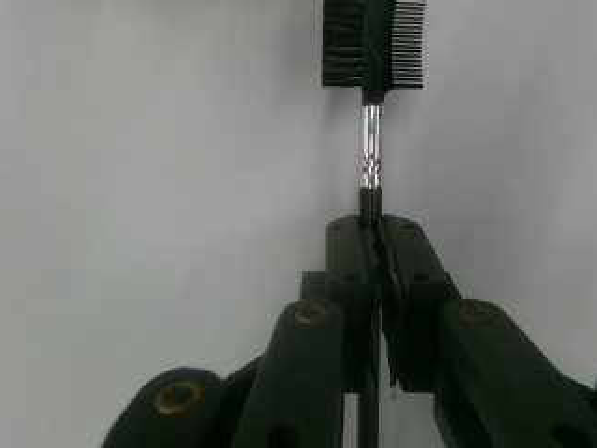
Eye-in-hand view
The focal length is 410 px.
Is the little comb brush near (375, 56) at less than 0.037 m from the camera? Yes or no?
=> no
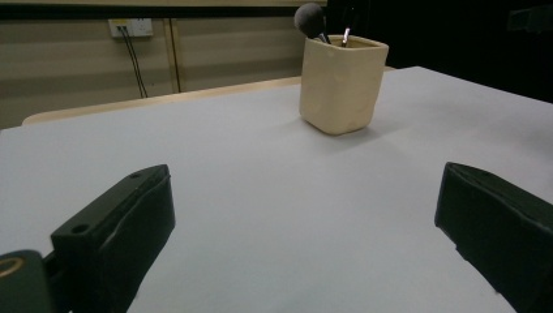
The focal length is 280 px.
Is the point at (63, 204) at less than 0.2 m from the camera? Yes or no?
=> no
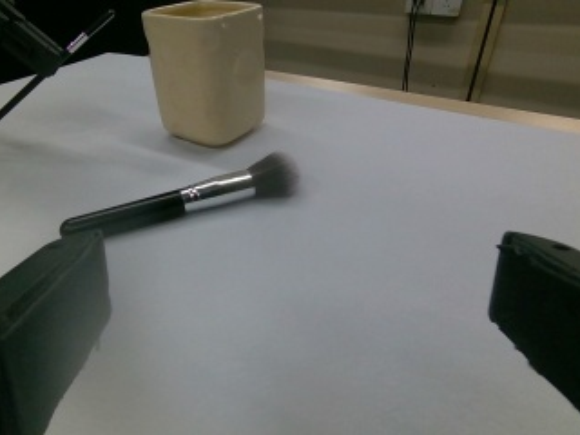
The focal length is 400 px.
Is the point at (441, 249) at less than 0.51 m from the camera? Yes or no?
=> yes
